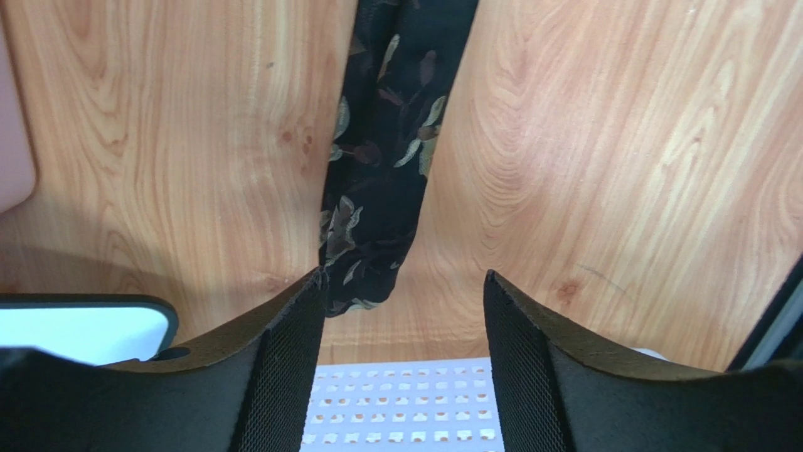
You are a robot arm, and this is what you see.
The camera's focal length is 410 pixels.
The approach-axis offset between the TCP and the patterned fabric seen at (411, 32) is 9.5 centimetres.
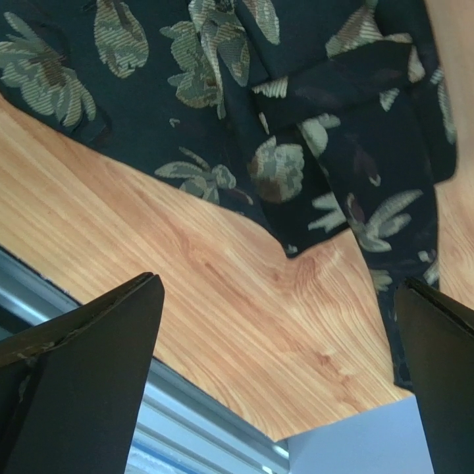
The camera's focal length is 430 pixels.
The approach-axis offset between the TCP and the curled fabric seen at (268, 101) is 5.8 centimetres.
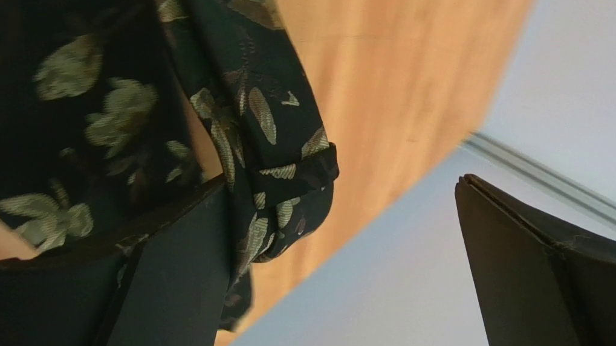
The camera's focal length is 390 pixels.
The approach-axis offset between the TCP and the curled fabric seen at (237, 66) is 2.1 centimetres.
